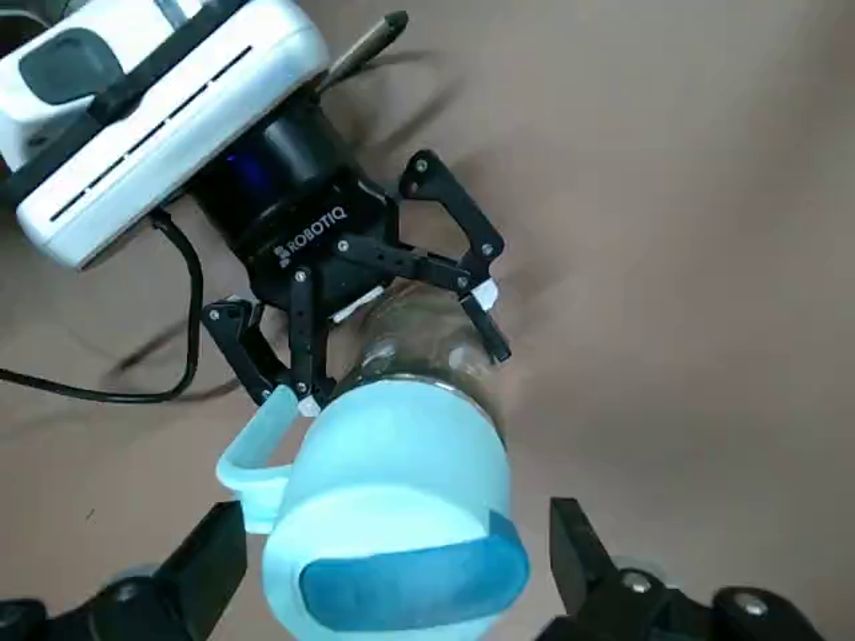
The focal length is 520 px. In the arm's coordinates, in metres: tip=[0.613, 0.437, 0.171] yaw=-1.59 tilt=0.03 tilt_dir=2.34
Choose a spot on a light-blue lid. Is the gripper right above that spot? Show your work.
Light-blue lid: pixel (388, 534)
Going straight down, the gripper lands at: (400, 504)
Offset right in the picture ≈ 0.001 m
Offset up in the picture ≈ 0.011 m, ignoring height (the point only appears below the landing spot because of the viewpoint)
Picture right, in the arm's axes = (cos(yaw), sin(yaw)) = (cos(-1.59), sin(-1.59)) = (-0.019, -1.000)
Picture up, in the arm's axes = (-sin(yaw), cos(yaw)) = (1.000, -0.019)
Move = offset right × picture right + offset up × picture up = 0.001 × (-0.019, -1.000) + 0.011 × (1.000, -0.019) = (0.011, -0.001) m
New position = tip + move = (0.613, 0.437) + (0.011, -0.001) = (0.624, 0.436) m
Distance to move = √(0.011² + (-0.001)²) = 0.011 m
Lined up (within 0.02 m)? 0.011 < 0.02, so yes
